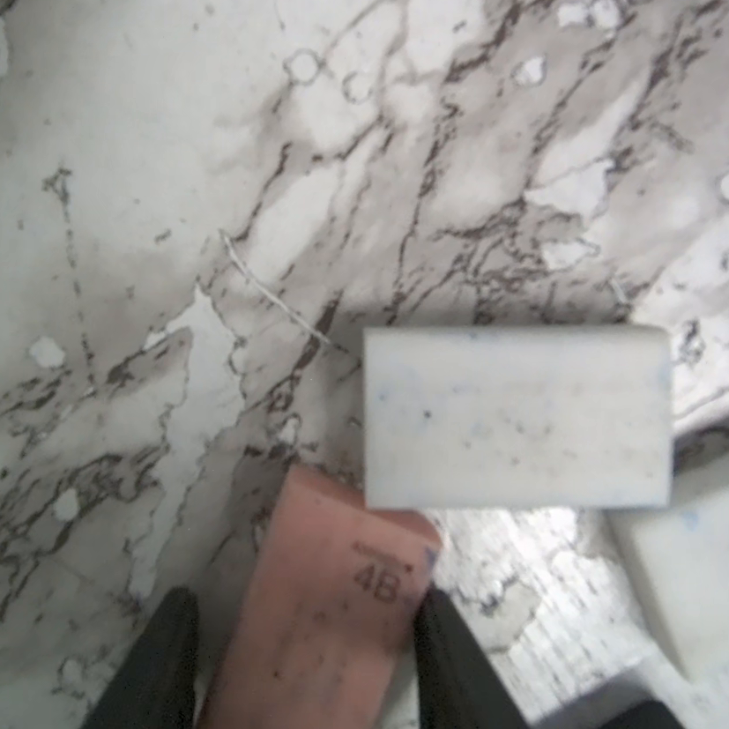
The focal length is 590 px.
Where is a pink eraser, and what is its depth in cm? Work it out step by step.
Position in the image: (338, 584)
Edge pixels: (240, 614), (392, 670)
Apparent size = sqrt((392 - 240)**2 + (670 - 614)**2) = 162 px
Actual size ~ 2.2 cm
Distance = focal length * actual size / apparent size = 590 * 2.2 / 162 = 8.0 cm
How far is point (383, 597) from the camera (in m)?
0.082
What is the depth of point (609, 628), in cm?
8.9
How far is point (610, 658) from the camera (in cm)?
9.0
